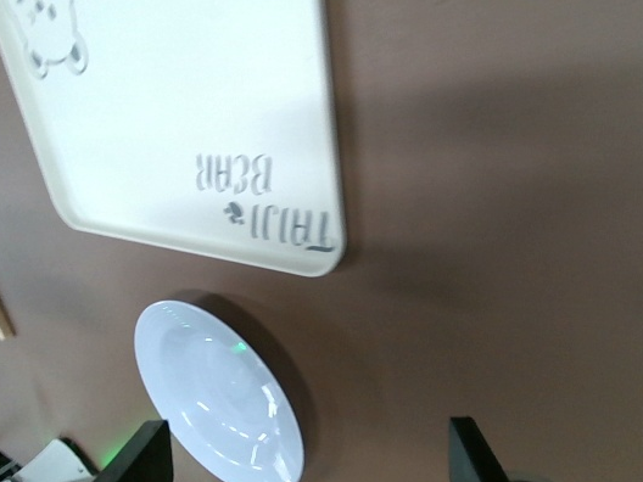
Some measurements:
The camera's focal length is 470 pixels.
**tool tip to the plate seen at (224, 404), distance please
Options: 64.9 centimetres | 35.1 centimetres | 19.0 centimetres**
35.1 centimetres

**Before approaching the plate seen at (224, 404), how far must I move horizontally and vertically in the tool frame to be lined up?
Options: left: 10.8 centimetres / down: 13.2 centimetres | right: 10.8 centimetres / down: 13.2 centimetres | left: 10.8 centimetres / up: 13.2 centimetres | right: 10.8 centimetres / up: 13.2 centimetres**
left: 10.8 centimetres / down: 13.2 centimetres

